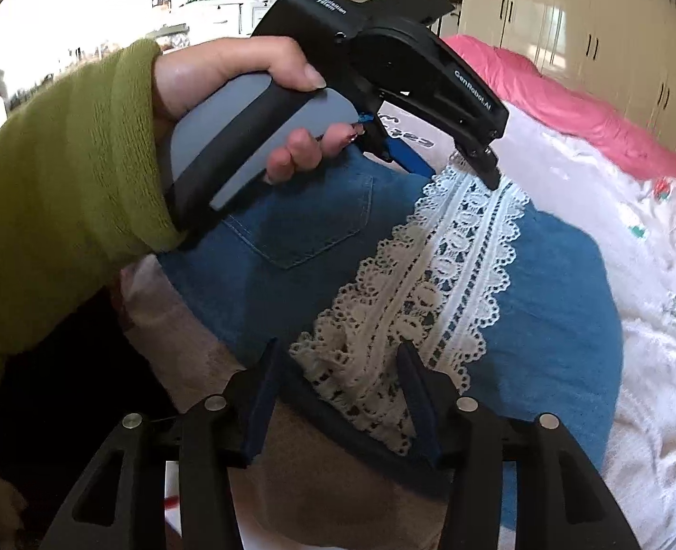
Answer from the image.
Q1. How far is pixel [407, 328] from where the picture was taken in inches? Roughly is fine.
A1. ~5 inches

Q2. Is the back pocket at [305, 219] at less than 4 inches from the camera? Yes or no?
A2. no

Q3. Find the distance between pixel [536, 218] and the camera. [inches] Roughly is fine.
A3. ~7 inches

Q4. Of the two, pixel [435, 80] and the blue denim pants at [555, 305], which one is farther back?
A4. the blue denim pants at [555, 305]

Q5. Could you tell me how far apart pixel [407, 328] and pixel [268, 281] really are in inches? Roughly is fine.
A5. ~3 inches

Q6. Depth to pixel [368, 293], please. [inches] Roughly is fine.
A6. ~5 inches

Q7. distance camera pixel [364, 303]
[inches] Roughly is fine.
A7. ~5 inches

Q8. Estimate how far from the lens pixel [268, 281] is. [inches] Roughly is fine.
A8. ~6 inches

